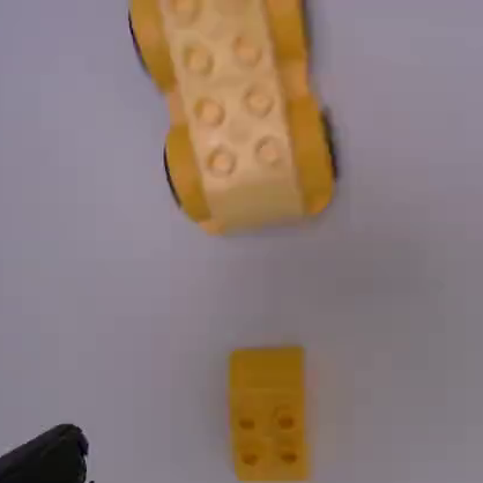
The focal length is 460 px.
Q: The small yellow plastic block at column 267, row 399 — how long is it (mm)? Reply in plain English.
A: Taking its longest dimension, the small yellow plastic block at column 267, row 399 measures about 51 mm.
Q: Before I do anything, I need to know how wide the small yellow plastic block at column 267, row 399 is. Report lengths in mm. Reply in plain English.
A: The breadth of the small yellow plastic block at column 267, row 399 is about 28 mm.
